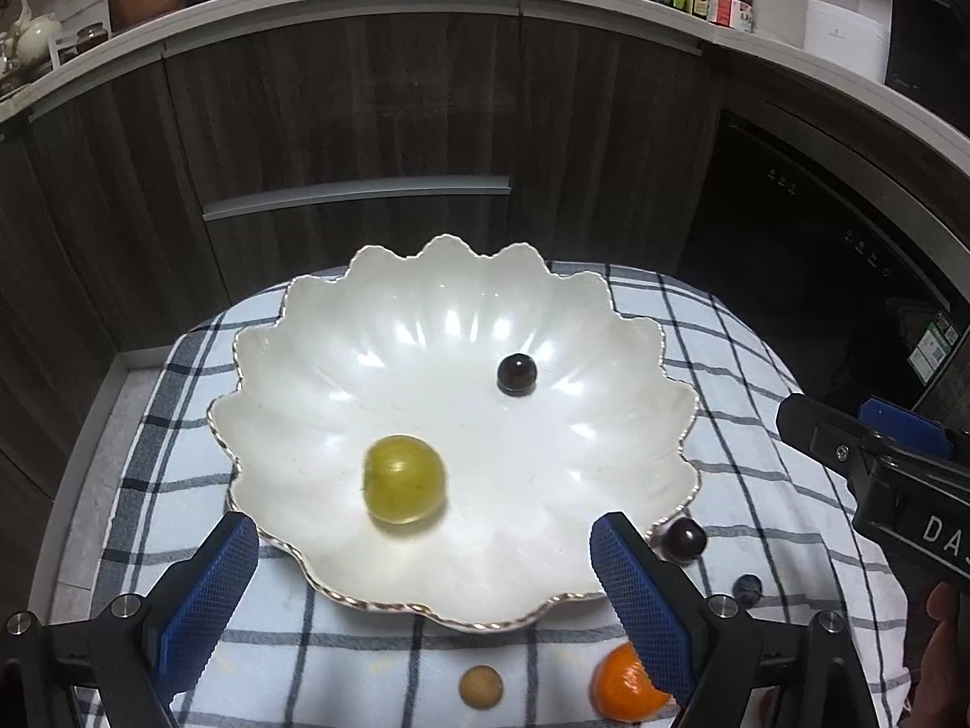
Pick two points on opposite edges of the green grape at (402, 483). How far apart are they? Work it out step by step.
Real size ≈ 4.4 cm
Edges: (362, 483), (446, 483)
Apparent size = 446 - 362 = 84 px
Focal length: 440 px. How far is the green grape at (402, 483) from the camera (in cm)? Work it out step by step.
Depth = focal length · real size / apparent size = 440 · 4.4 / 84 = 23.0 cm
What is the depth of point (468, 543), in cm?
23.5
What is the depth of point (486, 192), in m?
0.732
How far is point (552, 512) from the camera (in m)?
0.245
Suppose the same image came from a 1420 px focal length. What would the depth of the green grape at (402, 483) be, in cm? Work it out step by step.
Depth = focal length · real size / apparent size = 1420 · 4.4 / 84 = 74.4 cm
